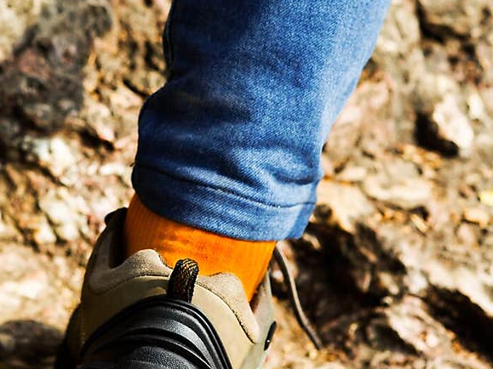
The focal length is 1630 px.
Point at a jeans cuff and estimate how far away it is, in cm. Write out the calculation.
Position in the image: (220, 207)
Edge pixels: (134, 188), (305, 226)
Span in the image = √((305 − 134)² + (226 − 188)²) = 175 px
Physical span ≈ 8.7 cm
Distance from the camera = focal length × physical span ÷ span in the image = 1630 × 8.7 ÷ 175 = 81.0 cm
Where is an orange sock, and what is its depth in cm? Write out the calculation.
Position in the image: (196, 246)
Edge pixels: (125, 224), (266, 269)
Span in the image = √((266 − 125)² + (269 − 224)²) = 148 px
Physical span ≈ 7.6 cm
Distance from the camera = focal length × physical span ÷ span in the image = 1630 × 7.6 ÷ 148 = 83.7 cm
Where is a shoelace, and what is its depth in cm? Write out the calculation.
Position in the image: (295, 298)
Edge pixels: (275, 245), (316, 346)
Span in the image = √((316 − 275)² + (346 − 245)²) = 109 px
Physical span ≈ 6.7 cm
Distance from the camera = focal length × physical span ÷ span in the image = 1630 × 6.7 ÷ 109 = 100.2 cm
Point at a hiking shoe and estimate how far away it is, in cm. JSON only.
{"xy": [158, 360], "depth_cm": 79.7}
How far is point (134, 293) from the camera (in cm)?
83.2
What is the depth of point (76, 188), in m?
1.15
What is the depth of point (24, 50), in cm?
118.3
